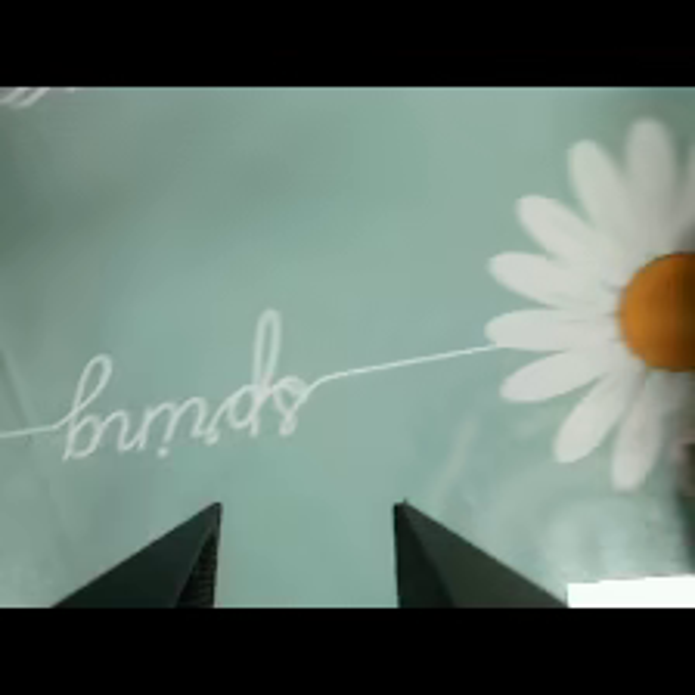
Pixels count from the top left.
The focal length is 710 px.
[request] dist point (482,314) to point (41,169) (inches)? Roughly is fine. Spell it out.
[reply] Seven inches.
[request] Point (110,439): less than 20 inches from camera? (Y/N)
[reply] Y.
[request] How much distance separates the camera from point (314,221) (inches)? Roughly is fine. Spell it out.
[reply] Ten inches.
